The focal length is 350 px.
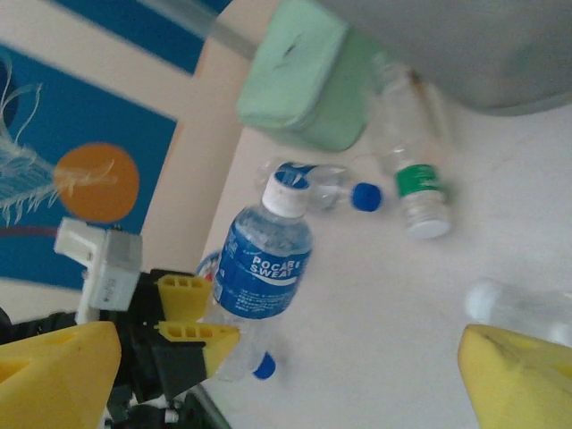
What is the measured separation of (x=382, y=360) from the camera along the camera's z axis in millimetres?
336

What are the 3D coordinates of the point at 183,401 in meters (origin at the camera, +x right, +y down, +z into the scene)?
(-0.162, 0.302, 0.563)

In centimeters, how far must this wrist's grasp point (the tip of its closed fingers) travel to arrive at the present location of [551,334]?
17.7

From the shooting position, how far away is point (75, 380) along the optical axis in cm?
7.6

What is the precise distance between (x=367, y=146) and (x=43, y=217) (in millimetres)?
617

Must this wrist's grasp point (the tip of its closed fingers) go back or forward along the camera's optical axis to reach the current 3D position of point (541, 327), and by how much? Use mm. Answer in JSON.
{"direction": "forward", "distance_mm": 104}

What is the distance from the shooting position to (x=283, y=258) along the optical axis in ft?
0.80

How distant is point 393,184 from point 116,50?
64.5cm

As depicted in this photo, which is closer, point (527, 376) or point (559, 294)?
point (527, 376)

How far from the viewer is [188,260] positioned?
827 millimetres

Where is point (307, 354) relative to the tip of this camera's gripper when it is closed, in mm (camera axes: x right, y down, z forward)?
(27, 134, 326)

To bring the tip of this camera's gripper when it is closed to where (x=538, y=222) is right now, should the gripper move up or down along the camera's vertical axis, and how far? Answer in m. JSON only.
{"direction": "up", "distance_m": 0.028}

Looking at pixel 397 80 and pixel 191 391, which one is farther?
pixel 191 391

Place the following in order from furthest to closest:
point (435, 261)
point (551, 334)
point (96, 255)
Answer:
point (435, 261) → point (96, 255) → point (551, 334)

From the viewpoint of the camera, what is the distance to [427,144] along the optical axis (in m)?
0.33

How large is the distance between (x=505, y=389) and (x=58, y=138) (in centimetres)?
79.0

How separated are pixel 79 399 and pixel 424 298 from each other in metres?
0.30

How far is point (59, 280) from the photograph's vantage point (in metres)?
0.69

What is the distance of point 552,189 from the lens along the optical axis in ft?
0.86

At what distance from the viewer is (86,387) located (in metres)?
0.08

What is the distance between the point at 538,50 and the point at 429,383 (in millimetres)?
261

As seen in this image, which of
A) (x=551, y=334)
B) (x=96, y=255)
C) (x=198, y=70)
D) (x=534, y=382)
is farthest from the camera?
(x=198, y=70)

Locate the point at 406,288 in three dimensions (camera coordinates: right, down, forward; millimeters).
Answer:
(118, 71, 339)

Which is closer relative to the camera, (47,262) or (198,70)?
(47,262)

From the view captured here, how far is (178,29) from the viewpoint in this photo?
77.9cm

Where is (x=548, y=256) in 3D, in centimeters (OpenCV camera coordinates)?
(19.0, 3.1, 25.1)

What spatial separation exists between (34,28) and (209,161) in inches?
16.03
